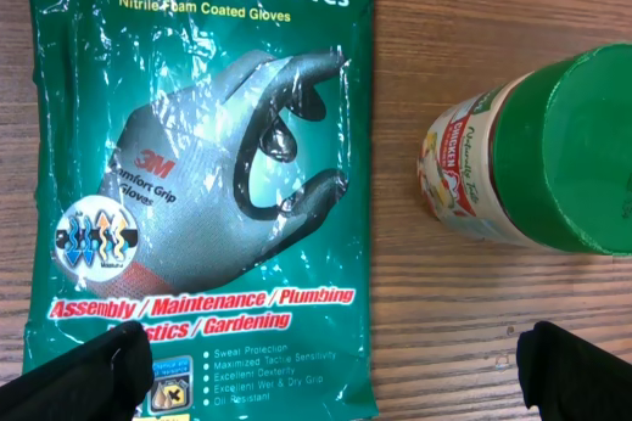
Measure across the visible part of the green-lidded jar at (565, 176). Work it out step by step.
Actual size ≈ 5.9 cm
Opposite edges: (565, 60), (565, 251)
Size in the image = 251 - 60 = 191 px
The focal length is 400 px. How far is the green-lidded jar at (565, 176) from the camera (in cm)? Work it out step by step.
Depth = focal length · actual size / size in the image = 400 · 5.9 / 191 = 12.4 cm
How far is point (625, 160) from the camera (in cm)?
12.1
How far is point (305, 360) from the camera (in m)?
0.165
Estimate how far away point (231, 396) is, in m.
0.156
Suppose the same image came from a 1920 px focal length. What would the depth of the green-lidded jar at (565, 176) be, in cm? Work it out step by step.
Depth = focal length · actual size / size in the image = 1920 · 5.9 / 191 = 59.3 cm
